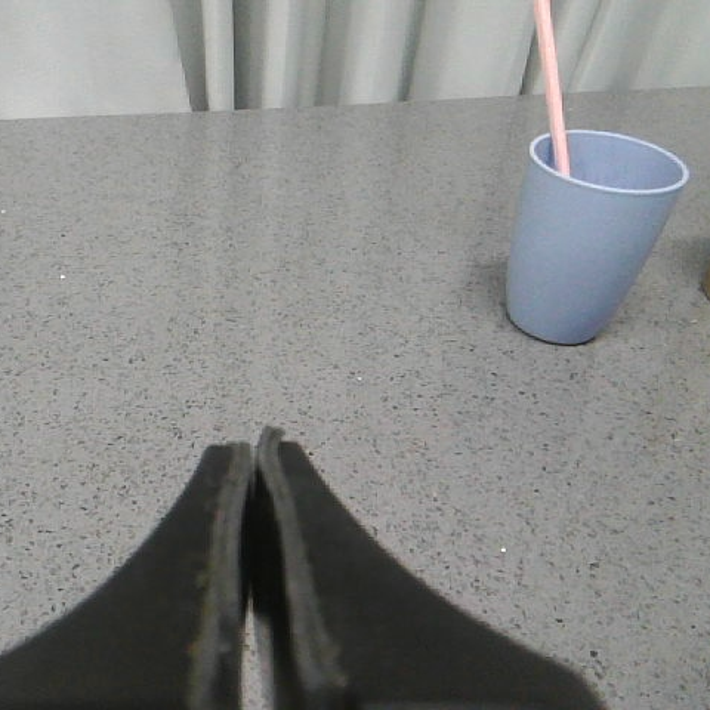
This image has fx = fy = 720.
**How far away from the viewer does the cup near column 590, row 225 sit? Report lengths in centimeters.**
I'd estimate 36.6 centimeters.

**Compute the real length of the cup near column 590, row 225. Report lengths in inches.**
Best guess, 4.7 inches.

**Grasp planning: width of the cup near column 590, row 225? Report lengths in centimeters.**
Somewhere near 7.1 centimeters.

